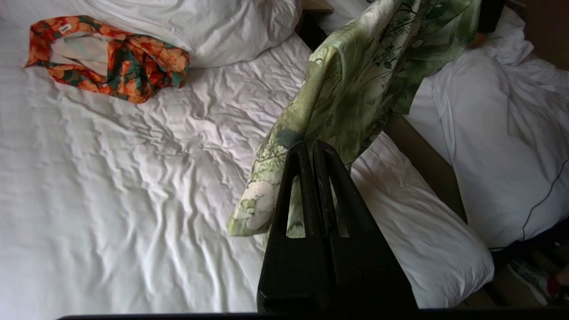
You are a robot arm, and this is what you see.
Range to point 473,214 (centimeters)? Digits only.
130.9
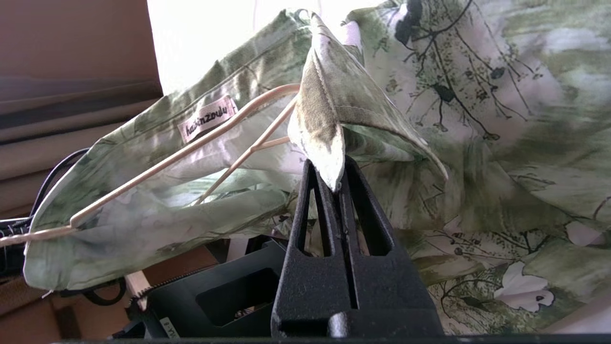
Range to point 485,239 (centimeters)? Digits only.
25.8
